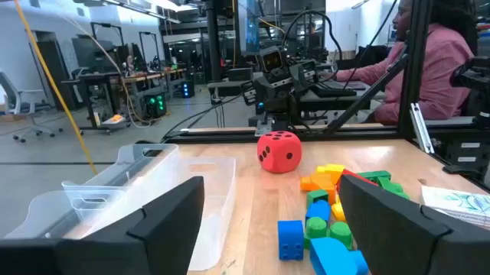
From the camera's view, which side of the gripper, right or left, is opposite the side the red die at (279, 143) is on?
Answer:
Left
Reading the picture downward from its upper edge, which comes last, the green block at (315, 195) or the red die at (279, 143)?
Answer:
The green block
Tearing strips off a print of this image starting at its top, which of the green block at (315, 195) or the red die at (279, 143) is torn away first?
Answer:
The red die
